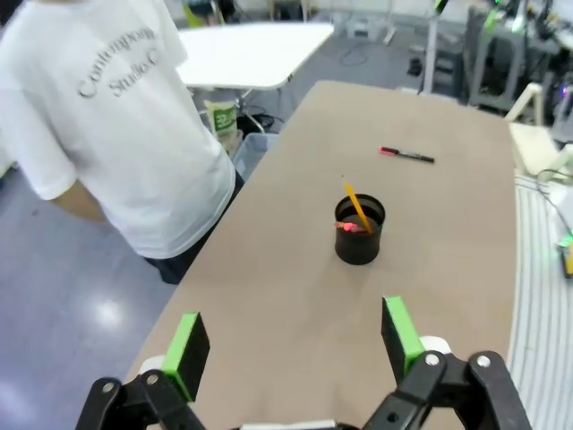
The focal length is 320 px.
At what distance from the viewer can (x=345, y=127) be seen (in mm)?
799

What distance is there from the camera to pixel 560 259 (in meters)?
0.628

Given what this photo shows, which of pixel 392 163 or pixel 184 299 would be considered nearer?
pixel 184 299

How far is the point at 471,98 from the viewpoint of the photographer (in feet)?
6.730

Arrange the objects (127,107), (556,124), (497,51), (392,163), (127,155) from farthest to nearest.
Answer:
(497,51)
(556,124)
(392,163)
(127,155)
(127,107)

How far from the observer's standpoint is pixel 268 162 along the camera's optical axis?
75.6 centimetres

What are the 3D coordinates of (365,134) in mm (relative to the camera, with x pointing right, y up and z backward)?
(189, 219, -774)

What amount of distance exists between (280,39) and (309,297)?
112.2 cm

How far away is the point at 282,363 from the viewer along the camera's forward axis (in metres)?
0.486

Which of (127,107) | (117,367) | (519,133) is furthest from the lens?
(117,367)

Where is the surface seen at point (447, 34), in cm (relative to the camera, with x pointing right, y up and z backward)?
(183.7, 219.5, -303.0)

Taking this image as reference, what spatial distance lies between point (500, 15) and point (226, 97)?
2.186 m

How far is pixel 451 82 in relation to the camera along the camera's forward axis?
2399mm

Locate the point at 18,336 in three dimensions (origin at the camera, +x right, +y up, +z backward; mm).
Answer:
(-1841, -769, -1553)

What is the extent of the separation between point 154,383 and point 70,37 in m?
0.586

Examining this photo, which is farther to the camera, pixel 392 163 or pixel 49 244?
pixel 49 244

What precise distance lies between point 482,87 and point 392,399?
268.6 centimetres

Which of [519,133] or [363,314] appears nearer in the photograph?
[363,314]

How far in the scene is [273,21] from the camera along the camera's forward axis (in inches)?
135.37

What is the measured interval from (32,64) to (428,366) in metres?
0.633

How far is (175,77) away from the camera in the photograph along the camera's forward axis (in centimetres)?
62.8

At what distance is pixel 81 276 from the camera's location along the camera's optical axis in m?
1.779

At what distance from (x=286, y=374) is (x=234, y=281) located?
7.70 inches
